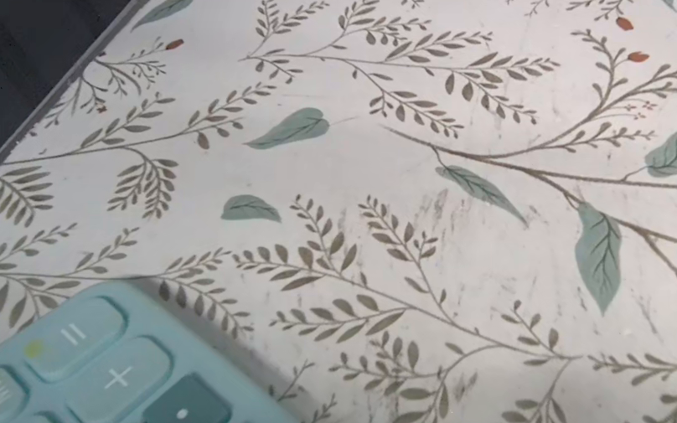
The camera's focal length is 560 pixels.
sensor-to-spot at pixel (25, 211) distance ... 24 centimeters
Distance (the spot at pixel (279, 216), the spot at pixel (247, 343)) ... 5 centimeters
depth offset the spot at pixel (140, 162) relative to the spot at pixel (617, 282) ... 9 centimeters
